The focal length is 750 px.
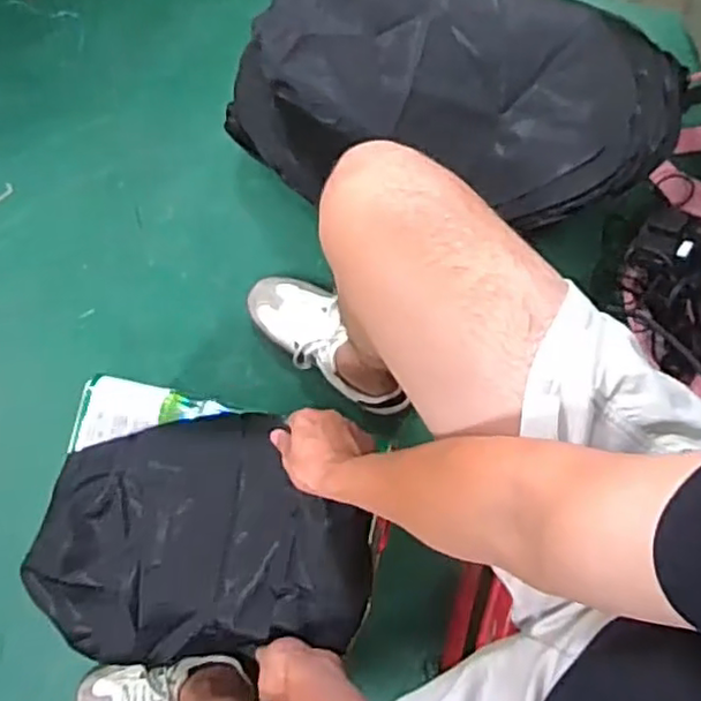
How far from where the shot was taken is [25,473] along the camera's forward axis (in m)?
1.08

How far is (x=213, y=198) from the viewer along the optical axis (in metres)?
1.05

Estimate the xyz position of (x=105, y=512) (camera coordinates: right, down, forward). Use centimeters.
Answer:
(-25.9, 17.2, 79.5)

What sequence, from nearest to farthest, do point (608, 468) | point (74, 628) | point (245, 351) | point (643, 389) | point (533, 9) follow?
point (608, 468) → point (643, 389) → point (74, 628) → point (533, 9) → point (245, 351)

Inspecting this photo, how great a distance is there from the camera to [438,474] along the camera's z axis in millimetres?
517

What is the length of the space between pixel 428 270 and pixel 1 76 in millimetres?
935

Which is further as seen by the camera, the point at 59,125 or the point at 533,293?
the point at 59,125

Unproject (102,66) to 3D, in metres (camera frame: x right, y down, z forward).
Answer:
(-0.367, -0.420, 1.126)

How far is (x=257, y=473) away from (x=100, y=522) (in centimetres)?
17.7

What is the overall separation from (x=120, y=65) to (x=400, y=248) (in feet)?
2.60

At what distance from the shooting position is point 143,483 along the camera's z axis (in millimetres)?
797

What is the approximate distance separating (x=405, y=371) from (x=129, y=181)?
0.69 m

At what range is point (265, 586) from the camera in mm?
773

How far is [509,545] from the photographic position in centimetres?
44.5

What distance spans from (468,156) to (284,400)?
40.0 centimetres

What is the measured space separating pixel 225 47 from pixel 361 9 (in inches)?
12.11

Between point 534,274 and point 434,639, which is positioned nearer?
point 534,274

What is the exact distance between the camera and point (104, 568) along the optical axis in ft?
2.61

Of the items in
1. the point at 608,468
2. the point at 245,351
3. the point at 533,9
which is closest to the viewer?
the point at 608,468

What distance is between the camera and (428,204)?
512mm

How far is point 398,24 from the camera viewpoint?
839 millimetres

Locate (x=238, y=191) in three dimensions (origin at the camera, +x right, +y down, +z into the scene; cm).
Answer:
(-15.6, -22.0, 104.9)
